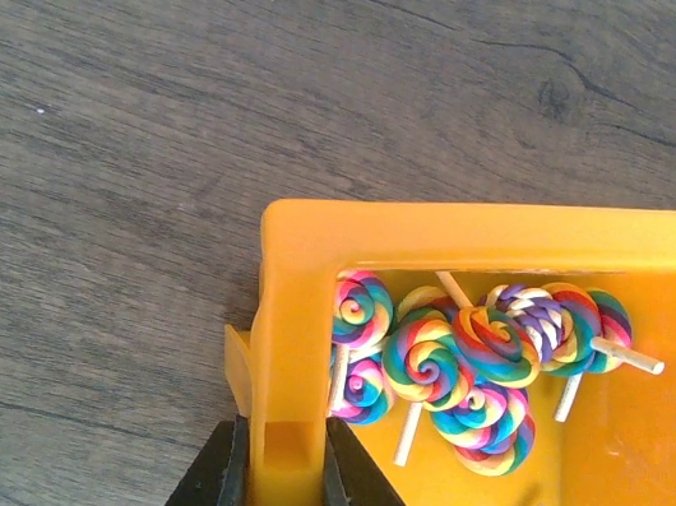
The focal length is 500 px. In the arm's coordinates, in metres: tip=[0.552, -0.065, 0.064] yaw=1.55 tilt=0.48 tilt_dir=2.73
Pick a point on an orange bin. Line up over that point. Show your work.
Orange bin: pixel (602, 468)
Going straight down, the gripper lands at: (249, 385)
Offset right in the image ≈ 0.105 m
Offset up in the image ≈ -0.027 m
Image right, in the arm's axes = (cos(yaw), sin(yaw)) = (cos(1.55), sin(1.55)) = (0.021, 1.000)
Image up, in the arm's axes = (-sin(yaw), cos(yaw)) = (-1.000, 0.021)
Move = offset right × image right + offset up × image up = 0.105 × (0.021, 1.000) + (-0.027) × (-1.000, 0.021) = (0.029, 0.104) m
Goal = tip + move = (0.552, -0.065) + (0.029, 0.104) = (0.581, 0.039) m
Length of the move = √(0.029² + 0.104²) = 0.108 m
Lined up before the move (within 0.02 m)? 0.108 ≥ 0.02, so no
